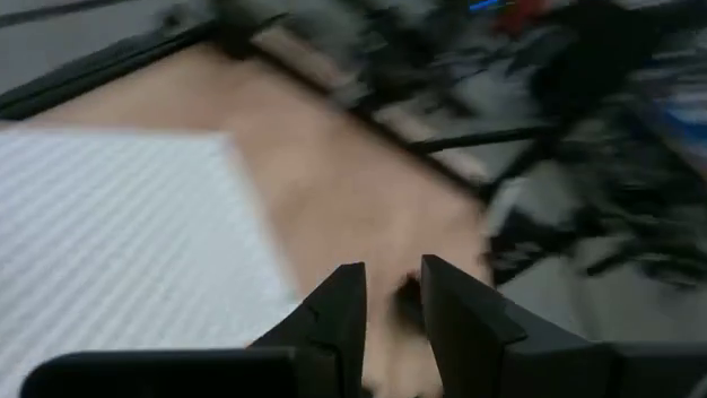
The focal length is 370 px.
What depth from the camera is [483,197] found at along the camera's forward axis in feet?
2.97

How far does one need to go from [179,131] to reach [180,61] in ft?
0.61

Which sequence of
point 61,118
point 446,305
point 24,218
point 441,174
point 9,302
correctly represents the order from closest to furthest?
point 446,305, point 9,302, point 24,218, point 61,118, point 441,174

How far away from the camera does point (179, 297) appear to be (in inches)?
10.23

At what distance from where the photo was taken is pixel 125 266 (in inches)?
10.03

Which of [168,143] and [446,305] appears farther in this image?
[168,143]

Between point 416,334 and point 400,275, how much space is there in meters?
0.10

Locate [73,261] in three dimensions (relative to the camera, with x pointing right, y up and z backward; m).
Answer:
(-0.185, -0.041, -0.239)

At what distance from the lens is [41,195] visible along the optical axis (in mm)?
254

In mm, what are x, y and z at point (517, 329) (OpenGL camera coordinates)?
(28, -22, -62)

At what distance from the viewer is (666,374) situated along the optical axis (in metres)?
0.03

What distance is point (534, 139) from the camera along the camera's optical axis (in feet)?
2.66

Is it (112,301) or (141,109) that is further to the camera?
(141,109)

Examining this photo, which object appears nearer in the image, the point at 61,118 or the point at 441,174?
the point at 61,118

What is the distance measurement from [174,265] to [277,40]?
720 mm

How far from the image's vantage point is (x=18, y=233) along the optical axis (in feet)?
0.77

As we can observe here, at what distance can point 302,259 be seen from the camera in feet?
1.68

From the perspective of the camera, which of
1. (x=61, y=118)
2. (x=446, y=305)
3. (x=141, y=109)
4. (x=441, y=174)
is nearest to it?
(x=446, y=305)

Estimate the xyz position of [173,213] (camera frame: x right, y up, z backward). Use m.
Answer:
(-0.148, -0.012, -0.300)

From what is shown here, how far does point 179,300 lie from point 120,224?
2.90 inches

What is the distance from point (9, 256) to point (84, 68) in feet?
1.33

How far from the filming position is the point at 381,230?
0.64 m
